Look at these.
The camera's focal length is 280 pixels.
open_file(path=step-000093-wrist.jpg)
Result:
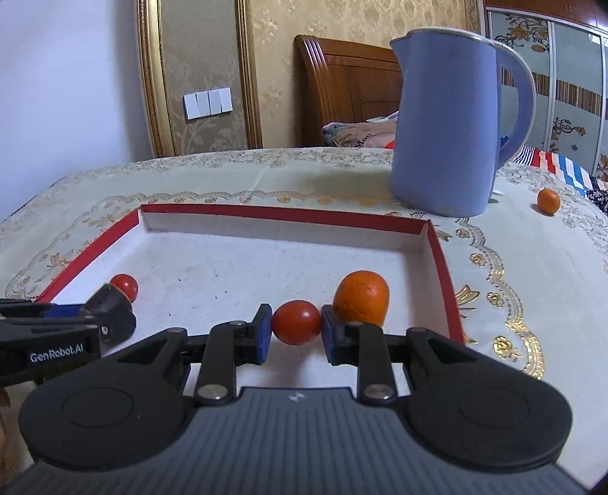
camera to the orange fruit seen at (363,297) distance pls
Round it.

16 cm

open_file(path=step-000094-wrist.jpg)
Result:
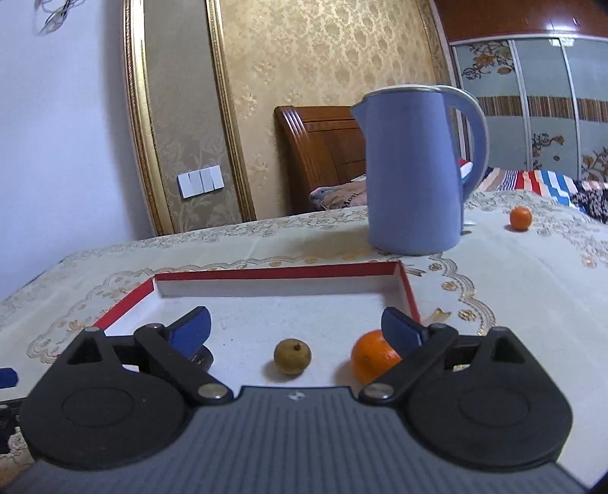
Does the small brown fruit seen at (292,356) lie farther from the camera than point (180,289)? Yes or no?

no

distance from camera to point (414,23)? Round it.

189 cm

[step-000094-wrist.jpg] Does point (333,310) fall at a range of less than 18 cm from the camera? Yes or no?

no

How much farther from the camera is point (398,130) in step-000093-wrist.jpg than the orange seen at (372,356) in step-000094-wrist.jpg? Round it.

17 cm

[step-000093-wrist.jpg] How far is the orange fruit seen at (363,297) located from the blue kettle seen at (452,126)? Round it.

25 cm

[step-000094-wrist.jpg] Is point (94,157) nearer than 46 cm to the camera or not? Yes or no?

no

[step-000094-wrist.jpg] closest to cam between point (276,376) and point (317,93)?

point (276,376)

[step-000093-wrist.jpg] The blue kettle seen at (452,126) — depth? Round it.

27 cm

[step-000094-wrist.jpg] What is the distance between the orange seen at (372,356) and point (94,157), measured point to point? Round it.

109 cm

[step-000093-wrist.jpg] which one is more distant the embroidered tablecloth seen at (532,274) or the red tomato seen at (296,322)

the embroidered tablecloth

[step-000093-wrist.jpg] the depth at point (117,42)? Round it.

64 cm

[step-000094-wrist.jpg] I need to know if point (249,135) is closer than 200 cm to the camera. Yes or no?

yes

